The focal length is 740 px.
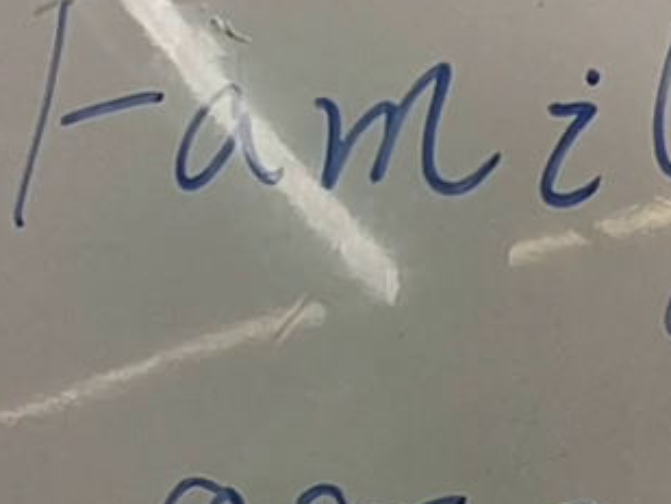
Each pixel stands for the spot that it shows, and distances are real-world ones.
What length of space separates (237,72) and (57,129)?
1.57 inches

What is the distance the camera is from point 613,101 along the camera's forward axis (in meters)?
0.126

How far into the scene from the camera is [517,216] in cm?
13.0

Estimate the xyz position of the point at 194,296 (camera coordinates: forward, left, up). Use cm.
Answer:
(14.0, 2.7, -0.8)

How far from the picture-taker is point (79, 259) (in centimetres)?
14.3

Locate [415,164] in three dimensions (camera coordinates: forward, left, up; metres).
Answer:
(0.133, -0.014, 0.016)

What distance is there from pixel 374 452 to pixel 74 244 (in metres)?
0.072

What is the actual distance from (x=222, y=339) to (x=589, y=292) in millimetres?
69

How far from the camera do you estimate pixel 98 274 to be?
0.468 feet

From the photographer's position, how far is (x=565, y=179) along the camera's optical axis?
0.420 ft

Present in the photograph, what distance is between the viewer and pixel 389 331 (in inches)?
5.26

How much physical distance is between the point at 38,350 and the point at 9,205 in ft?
0.100

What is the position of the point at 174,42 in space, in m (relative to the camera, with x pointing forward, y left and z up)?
(0.140, 0.032, 0.041)

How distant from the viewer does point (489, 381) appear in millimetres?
131

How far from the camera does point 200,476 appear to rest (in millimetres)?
140

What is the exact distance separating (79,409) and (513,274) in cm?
9.0

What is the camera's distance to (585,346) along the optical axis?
0.128 meters
